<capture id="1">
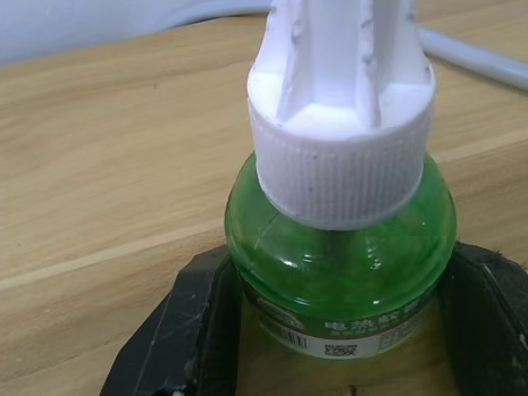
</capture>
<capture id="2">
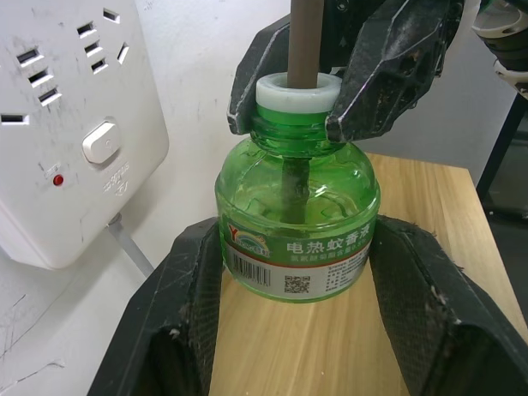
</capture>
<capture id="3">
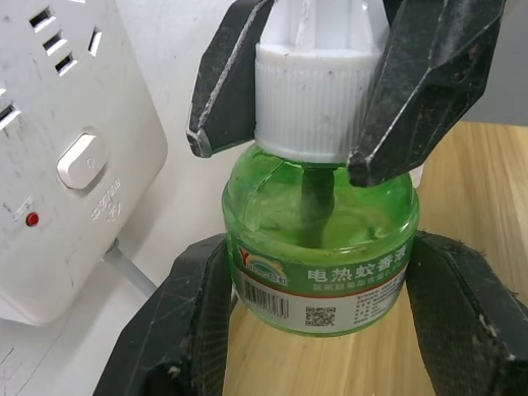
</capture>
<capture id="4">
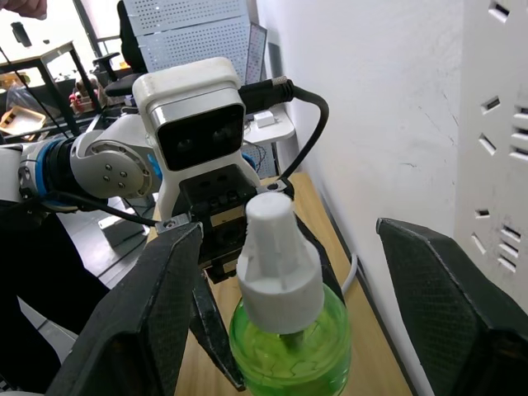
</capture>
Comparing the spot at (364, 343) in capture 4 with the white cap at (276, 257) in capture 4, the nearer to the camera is the white cap at (276, 257) in capture 4.
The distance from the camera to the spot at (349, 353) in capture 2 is 30.0 cm.
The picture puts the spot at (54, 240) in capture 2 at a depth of 12.3 cm.
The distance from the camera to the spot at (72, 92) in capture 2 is 11.8 cm.
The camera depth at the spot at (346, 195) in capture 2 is 8.0 cm.
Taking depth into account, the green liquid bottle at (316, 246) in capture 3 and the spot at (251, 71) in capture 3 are 3.4 cm apart.
